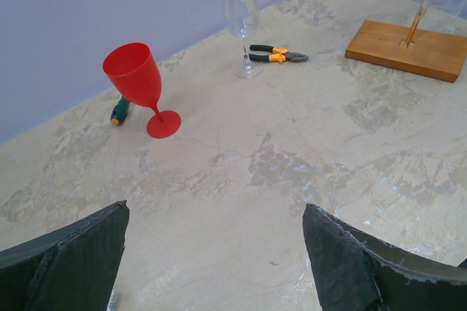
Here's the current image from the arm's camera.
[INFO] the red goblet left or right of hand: left
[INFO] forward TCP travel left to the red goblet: 12.5 in
